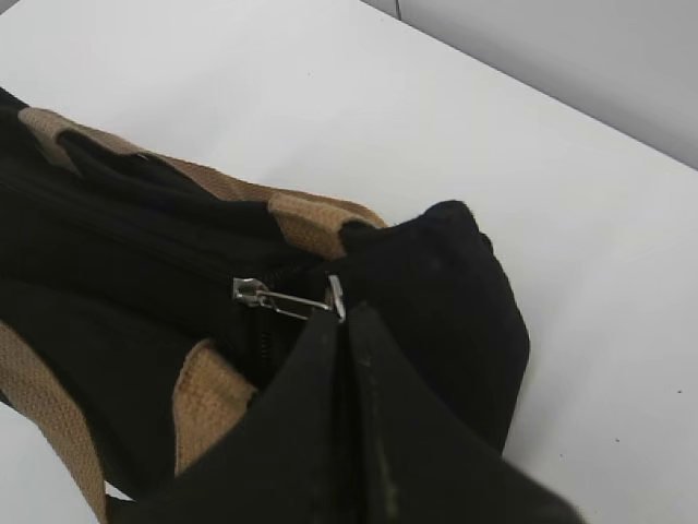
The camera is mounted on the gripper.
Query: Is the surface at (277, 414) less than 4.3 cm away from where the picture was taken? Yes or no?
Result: No.
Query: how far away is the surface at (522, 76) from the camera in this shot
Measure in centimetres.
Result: Roughly 40.9 cm.
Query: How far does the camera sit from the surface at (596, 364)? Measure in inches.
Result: Roughly 11.2 in.
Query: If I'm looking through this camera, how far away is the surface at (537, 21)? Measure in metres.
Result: Roughly 0.374 m.
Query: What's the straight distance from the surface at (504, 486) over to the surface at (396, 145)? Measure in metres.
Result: Roughly 0.332 m.
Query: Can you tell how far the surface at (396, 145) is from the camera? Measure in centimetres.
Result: Roughly 37.8 cm.
